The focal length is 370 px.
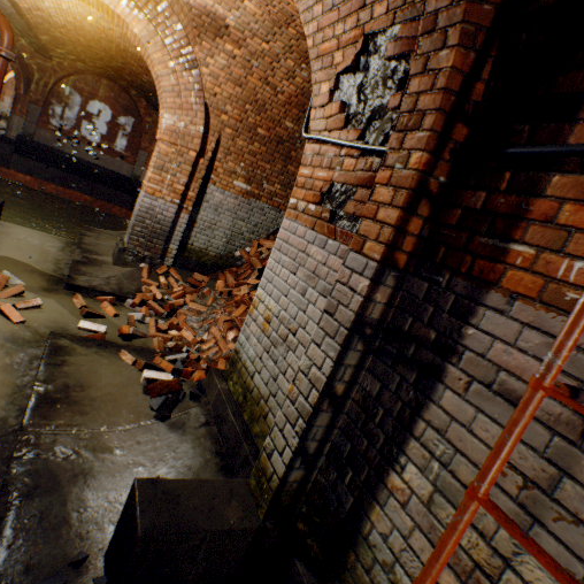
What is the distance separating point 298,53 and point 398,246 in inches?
210

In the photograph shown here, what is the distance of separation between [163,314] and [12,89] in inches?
1479

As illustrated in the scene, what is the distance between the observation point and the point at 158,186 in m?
6.73

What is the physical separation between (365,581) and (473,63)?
2342mm

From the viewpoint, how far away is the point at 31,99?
1651 centimetres

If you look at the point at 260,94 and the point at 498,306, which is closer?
the point at 498,306

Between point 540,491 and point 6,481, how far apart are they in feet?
9.36

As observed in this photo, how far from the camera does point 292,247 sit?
2961 millimetres

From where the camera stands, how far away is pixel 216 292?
6404 mm

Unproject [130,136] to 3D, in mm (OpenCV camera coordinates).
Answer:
(-8557, -8248, 18932)

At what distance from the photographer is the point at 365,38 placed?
233 cm

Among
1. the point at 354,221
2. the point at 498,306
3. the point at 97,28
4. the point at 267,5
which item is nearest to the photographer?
the point at 498,306

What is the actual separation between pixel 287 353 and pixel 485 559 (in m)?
1.58

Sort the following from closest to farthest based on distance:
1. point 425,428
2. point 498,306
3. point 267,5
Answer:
1. point 498,306
2. point 425,428
3. point 267,5

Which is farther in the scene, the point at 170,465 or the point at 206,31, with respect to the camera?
the point at 206,31

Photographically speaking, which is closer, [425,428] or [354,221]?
[425,428]

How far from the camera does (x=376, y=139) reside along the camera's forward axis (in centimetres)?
229

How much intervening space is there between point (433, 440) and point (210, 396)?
2.22 metres

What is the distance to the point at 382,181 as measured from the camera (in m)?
1.87

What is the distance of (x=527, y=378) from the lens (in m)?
1.34

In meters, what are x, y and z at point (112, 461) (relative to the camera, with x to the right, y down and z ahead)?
(-1.32, 1.24, 2.68)

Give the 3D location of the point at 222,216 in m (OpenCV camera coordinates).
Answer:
(-1.46, -1.58, 7.57)

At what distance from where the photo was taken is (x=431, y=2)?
5.39 ft
